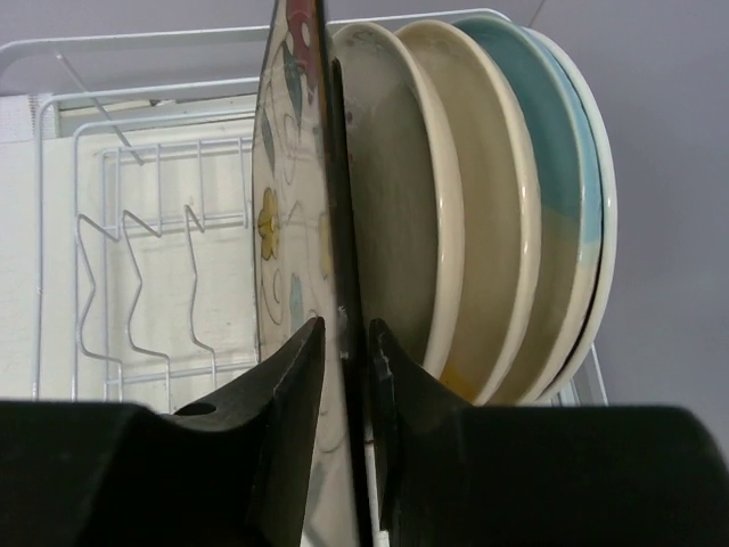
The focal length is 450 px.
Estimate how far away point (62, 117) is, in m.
0.371
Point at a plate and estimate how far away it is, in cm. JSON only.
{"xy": [476, 96], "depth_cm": 16.2}
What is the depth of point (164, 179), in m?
0.357
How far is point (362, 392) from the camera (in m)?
0.124
